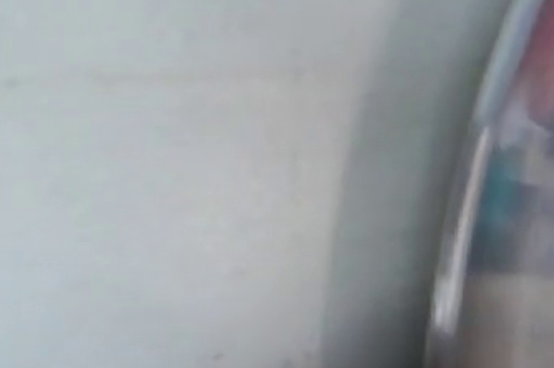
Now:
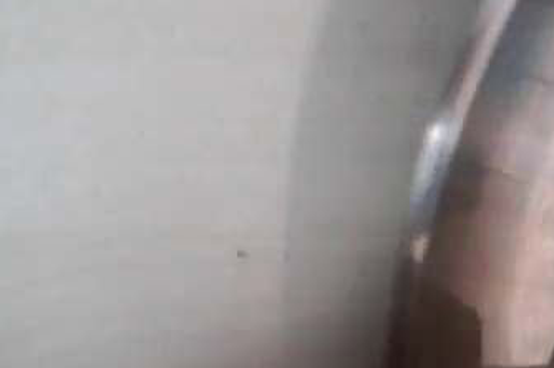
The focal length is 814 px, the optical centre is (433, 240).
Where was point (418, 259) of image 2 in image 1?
moved
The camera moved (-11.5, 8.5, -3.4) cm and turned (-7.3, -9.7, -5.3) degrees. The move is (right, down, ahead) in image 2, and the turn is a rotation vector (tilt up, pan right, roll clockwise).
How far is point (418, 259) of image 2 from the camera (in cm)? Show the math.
Match in image 1: it moved, so can't triangulate
Depth by eye: about 11.1 cm
